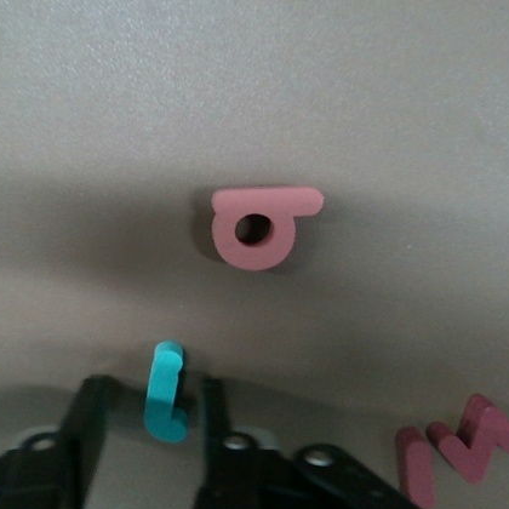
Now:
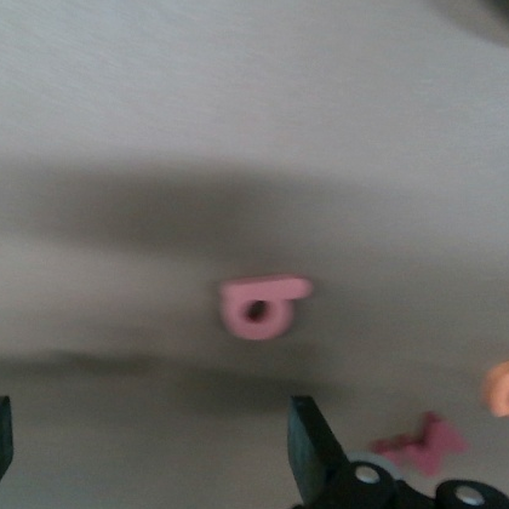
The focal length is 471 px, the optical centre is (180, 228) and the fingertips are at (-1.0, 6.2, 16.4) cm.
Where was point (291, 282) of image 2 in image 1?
[301, 192]
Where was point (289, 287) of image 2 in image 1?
[294, 200]
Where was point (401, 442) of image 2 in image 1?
[439, 435]
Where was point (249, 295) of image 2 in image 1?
[246, 208]
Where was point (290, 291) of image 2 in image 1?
[296, 205]
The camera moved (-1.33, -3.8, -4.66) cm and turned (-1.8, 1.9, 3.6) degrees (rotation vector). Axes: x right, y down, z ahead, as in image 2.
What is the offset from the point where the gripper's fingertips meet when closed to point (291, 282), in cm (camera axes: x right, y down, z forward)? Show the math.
Match in image 1: (301, 192)
Lens distortion: small
With the camera's turn undone = (301, 192) rotated by (1.8, -1.9, -3.6) degrees = (282, 170)
Shift in y = 170 - 282 = -112 px
Pixels from centre = 170 - 228 = -58 px
Depth = (focal length · move down - pixels from centre · move ahead) / shift = (471 · (-3.8) - (-58) · (-4.66)) / (-112) = (-1789.8 - 270.28) / (-112) = -2060.08 / (-112) = 18.4 cm
Right of the camera = (x - centre x) · depth / focal length = (291 - 180) · 18.4 / 471 = 4.3 cm
Down from the camera = (y - centre y) · depth / focal length = (282 - 228) · 18.4 / 471 = 2.1 cm
Offset = (right, down, depth) - fingertips = (4.3, 2.1, 18.4) - (-1.0, 6.2, 16.4) = (5.3, -4.1, 2.0) cm
Is that point where the fingertips would close? no
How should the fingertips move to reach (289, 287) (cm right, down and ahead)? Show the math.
Match in image 1: (294, 200)
Lens distortion: small
With the camera's turn undone = (294, 200) rotated by (1.8, -1.9, -3.6) degrees = (275, 179)
Shift in y = 179 - 287 = -108 px
Pixels from centre = 179 - 228 = -49 px
Depth = (focal length · move down - pixels from centre · move ahead) / shift = (471 · (-3.8) - (-49) · (-4.66)) / (-108) = (-1789.8 - 228.34) / (-108) = -2018.14 / (-108) = 18.7 cm
Right of the camera = (x - centre x) · depth / focal length = (289 - 180) · 18.7 / 471 = 4.3 cm
Down from the camera = (y - centre y) · depth / focal length = (287 - 228) · 18.7 / 471 = 2.3 cm
Offset = (right, down, depth) - fingertips = (4.3, 2.3, 18.7) - (-1.0, 6.2, 16.4) = (5.3, -3.9, 2.3) cm
Is that point where the fingertips would close? no
